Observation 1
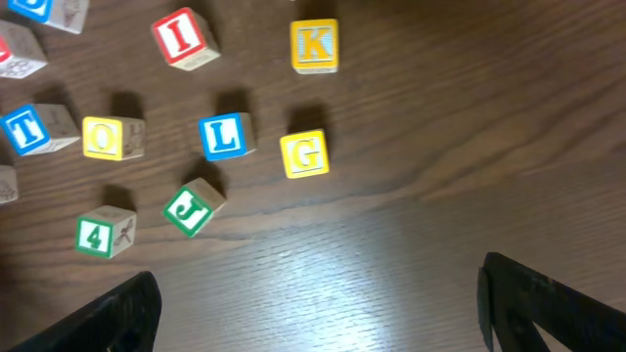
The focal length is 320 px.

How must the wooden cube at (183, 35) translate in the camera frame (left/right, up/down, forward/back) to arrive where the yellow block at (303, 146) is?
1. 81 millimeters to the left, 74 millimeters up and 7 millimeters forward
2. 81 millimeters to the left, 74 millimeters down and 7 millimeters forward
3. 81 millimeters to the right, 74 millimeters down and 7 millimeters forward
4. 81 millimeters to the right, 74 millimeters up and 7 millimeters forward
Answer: 3. 81 millimeters to the right, 74 millimeters down and 7 millimeters forward
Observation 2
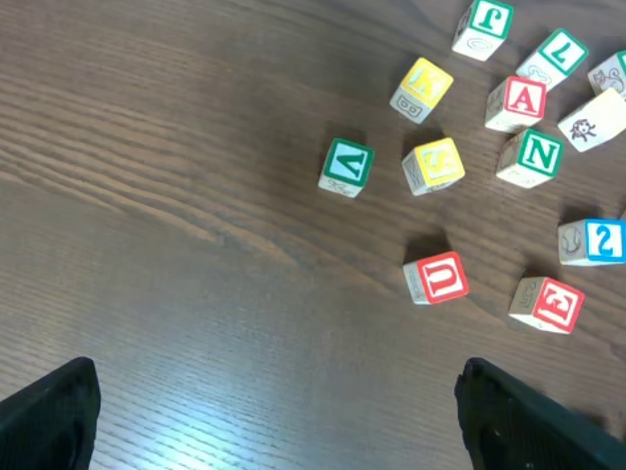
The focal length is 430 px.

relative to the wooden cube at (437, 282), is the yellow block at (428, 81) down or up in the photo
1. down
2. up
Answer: 2. up
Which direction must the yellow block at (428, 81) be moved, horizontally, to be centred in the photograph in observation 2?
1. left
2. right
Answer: 1. left
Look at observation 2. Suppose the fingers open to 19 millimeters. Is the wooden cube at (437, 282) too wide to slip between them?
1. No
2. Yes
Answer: 2. Yes
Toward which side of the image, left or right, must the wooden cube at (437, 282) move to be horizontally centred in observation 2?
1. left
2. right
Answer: 1. left
